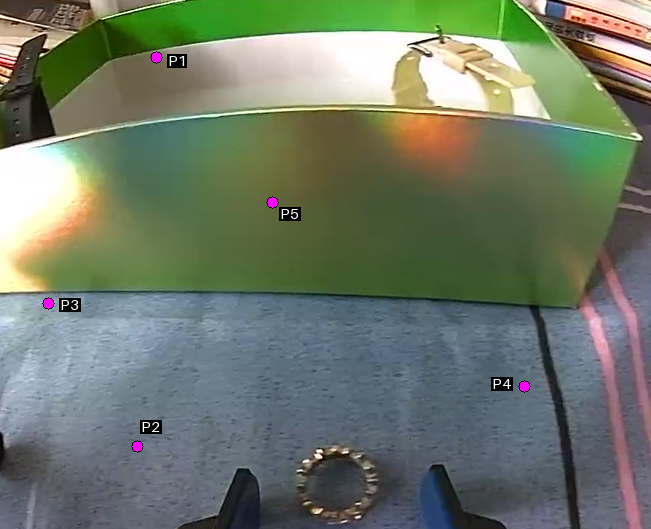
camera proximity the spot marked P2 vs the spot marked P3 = spot marked P2
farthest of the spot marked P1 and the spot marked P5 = spot marked P1
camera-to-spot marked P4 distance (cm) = 13.9
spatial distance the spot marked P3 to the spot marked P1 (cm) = 20.5
